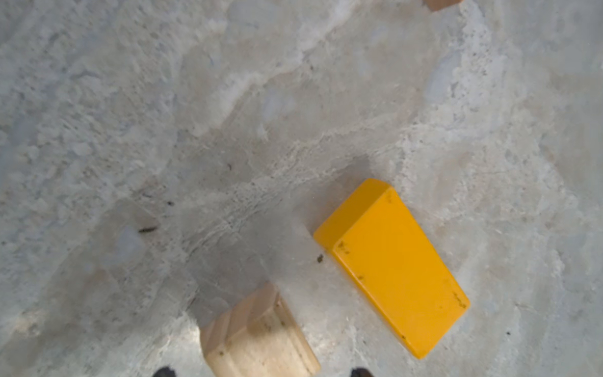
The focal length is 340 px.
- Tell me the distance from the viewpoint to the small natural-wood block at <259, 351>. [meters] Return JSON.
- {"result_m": 0.106}
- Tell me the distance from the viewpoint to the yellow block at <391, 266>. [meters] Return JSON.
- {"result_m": 0.119}
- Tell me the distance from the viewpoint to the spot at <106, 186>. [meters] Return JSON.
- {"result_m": 0.093}
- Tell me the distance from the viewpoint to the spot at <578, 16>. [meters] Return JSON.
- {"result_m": 0.151}
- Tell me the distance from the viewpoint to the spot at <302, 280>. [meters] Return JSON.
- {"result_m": 0.124}
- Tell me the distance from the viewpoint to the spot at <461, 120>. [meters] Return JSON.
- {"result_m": 0.138}
